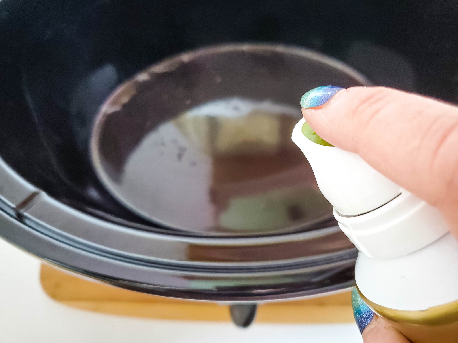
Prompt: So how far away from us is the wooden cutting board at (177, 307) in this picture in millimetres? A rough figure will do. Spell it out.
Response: three hundred fifty-five millimetres

